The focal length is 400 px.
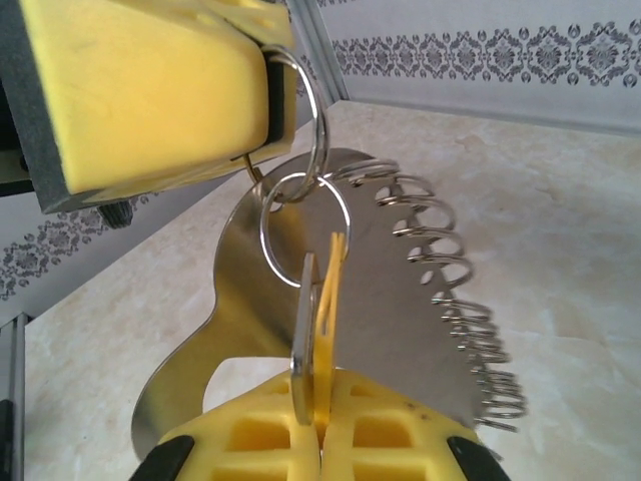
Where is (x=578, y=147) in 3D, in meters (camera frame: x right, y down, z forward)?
(0.293, -0.110, 0.443)

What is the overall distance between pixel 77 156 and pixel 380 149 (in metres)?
0.574

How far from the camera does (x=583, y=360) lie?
28.2 cm

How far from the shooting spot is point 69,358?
0.519m

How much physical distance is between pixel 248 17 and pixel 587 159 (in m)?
0.468

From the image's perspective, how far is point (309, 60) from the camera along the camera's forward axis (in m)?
0.804

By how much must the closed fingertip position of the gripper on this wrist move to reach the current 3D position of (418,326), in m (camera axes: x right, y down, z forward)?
(0.035, -0.006, 0.050)

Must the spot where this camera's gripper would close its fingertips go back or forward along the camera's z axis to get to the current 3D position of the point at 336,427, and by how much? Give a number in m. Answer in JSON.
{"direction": "back", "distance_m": 0.027}

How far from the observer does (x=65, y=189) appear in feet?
0.230

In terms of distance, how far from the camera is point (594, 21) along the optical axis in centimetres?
42.0

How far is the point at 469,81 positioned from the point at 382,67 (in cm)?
18.5

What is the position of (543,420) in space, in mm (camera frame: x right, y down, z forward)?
(151, 119, 264)

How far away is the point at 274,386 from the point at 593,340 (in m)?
0.299

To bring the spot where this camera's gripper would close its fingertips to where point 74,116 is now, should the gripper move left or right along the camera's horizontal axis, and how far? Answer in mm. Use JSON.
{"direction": "left", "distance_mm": 39}

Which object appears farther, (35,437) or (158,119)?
(35,437)

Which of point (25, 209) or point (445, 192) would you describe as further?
point (25, 209)

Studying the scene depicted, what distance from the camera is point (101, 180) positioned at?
0.066 metres

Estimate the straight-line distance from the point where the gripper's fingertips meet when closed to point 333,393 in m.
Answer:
0.015

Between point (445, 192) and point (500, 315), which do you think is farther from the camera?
point (445, 192)

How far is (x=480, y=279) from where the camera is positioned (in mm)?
367

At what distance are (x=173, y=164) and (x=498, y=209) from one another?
41.7 centimetres

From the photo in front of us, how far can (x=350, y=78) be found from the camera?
31.83 inches

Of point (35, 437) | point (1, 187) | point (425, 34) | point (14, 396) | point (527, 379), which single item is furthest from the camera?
point (425, 34)

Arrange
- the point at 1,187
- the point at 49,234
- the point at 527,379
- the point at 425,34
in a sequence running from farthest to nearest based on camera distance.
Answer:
the point at 49,234
the point at 425,34
the point at 527,379
the point at 1,187

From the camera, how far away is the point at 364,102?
2.492ft

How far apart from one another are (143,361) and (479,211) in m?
0.420

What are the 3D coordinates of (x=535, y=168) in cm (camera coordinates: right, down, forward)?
(24.5, -8.7, 44.6)
